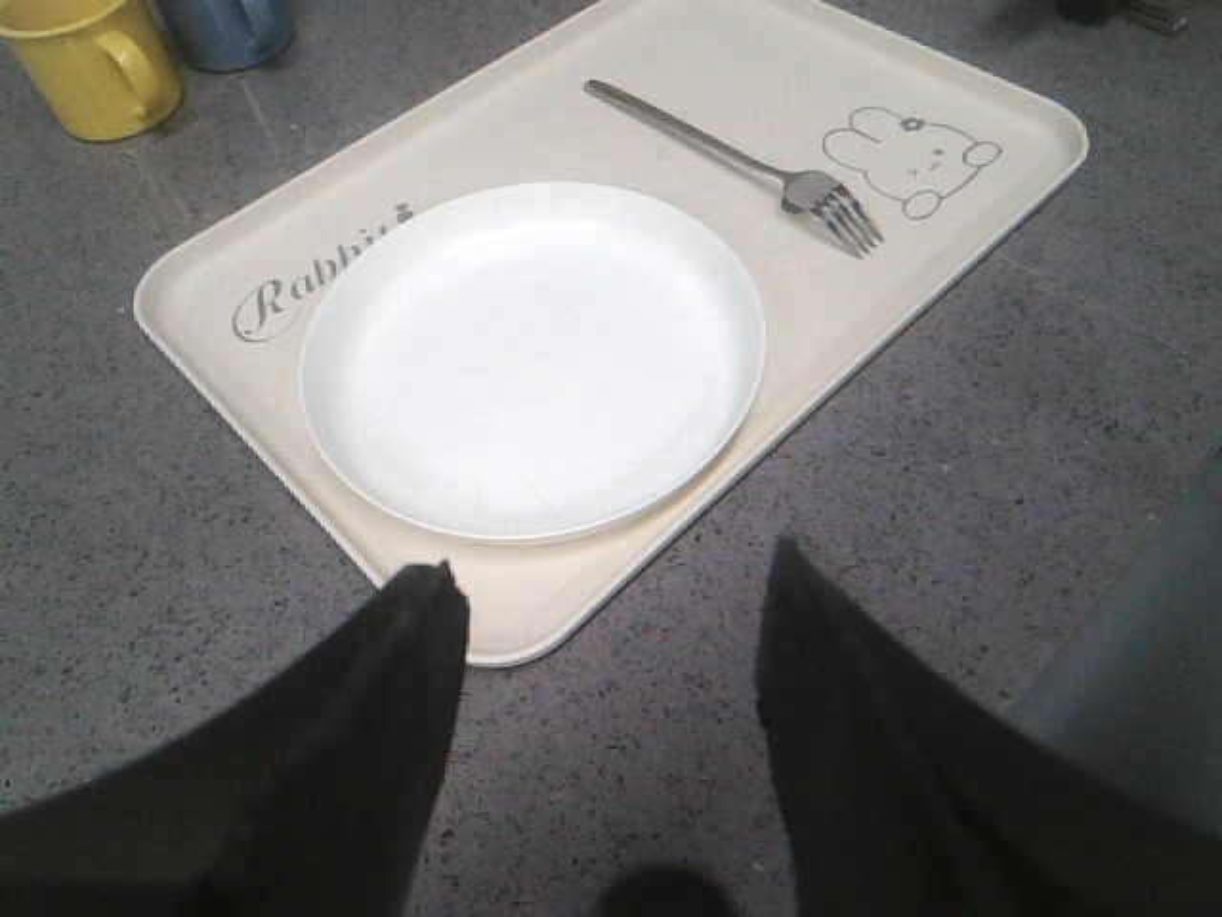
- In the real world, how wide is the plate in meters? Digits only.
= 0.183
- How far is the tray at x=631, y=58 to the plate at x=531, y=352 in meters? Digits only.
= 0.216
- the depth at the plate in meters? Digits only.
= 0.388
- How far from the camera would you say the tray is in meters? Digits only.
= 0.514
